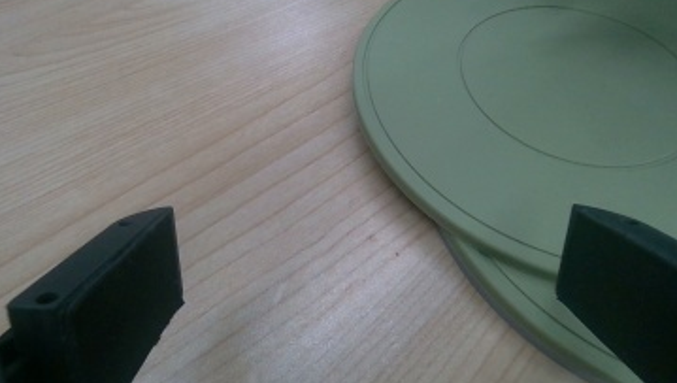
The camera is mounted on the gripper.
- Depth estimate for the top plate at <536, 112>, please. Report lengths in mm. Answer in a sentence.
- Seen from the camera, the top plate at <536, 112> lies at a depth of 144 millimetres.
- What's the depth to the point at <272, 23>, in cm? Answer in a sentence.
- The point at <272, 23> appears at a camera distance of 19.2 centimetres.
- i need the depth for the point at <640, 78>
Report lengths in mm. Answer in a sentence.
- From the lens, the point at <640, 78> is about 153 millimetres away.
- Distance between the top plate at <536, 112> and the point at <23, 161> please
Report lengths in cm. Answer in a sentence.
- The top plate at <536, 112> and the point at <23, 161> sit about 18.6 centimetres from each other.
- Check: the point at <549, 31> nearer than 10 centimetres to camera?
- No.
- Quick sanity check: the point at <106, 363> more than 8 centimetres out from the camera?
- No.
